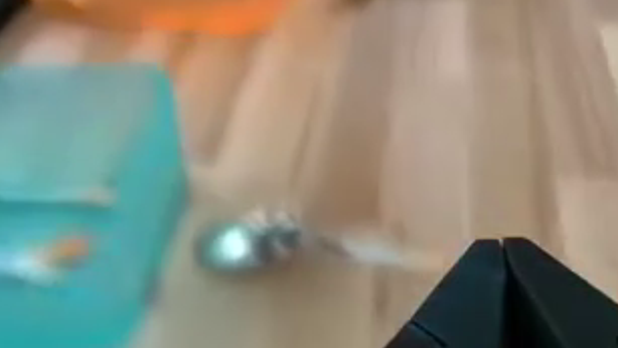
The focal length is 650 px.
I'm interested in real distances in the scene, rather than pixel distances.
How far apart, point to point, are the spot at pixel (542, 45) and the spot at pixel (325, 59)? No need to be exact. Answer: It's about 0.14 m.
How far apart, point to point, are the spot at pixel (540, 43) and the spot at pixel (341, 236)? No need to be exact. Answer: It's about 0.19 m.
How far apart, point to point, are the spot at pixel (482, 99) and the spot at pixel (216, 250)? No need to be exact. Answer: It's about 0.17 m.
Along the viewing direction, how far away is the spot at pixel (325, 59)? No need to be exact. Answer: Its depth is about 0.42 m.
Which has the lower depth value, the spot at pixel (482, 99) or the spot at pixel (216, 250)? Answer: The nearer one is the spot at pixel (216, 250).
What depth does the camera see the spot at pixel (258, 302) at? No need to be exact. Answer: It's about 0.30 m away.
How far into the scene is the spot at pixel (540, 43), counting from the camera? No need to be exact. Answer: The spot at pixel (540, 43) sits about 0.40 m away.
